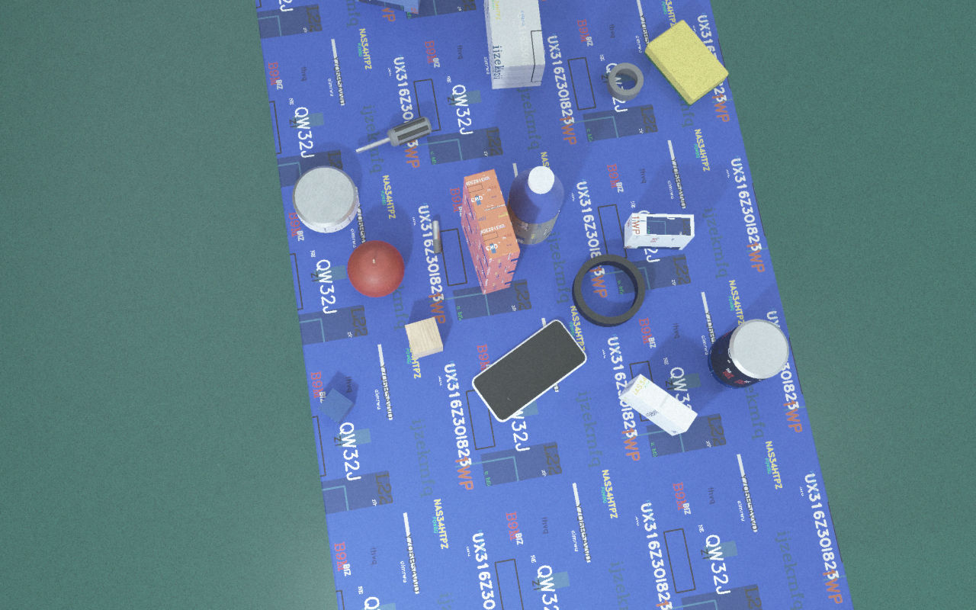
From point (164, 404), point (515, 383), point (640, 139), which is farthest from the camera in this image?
point (164, 404)

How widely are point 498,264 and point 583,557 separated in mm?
394

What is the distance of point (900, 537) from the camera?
7.087ft

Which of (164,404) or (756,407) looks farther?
(164,404)

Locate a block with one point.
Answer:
(336, 406)

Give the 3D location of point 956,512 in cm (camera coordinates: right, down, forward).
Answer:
(104.1, 46.0, 217.8)

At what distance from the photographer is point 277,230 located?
88.15 inches

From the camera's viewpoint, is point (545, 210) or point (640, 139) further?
point (640, 139)

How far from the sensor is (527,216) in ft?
3.924

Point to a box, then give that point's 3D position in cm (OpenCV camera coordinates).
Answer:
(658, 231), at (22.0, -9.5, 126.5)

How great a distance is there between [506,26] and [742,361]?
0.539 meters

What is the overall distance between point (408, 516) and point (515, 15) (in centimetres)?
67.6

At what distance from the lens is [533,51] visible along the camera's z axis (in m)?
1.308

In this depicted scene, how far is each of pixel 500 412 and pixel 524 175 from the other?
1.011 feet

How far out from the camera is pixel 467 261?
1317 mm

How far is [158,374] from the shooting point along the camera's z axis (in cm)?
215.9

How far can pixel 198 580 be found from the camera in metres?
2.074

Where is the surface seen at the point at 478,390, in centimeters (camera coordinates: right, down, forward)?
(-1.2, 11.1, 127.3)

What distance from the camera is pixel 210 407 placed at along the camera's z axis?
215.0 cm
